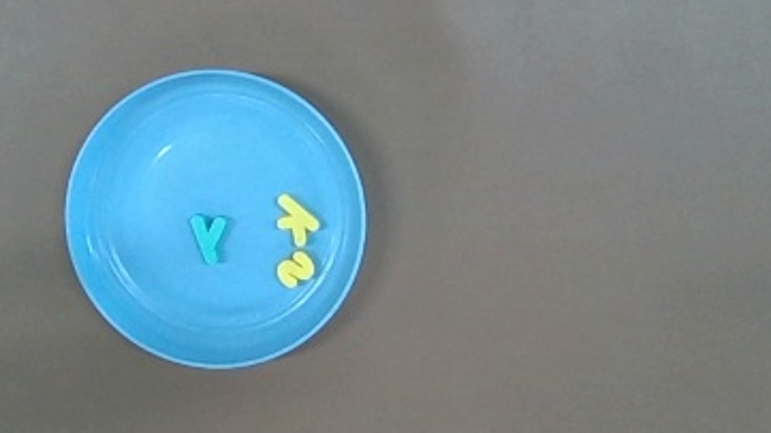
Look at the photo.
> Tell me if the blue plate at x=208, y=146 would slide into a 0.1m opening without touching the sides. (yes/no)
no
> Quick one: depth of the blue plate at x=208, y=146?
about 55.6cm
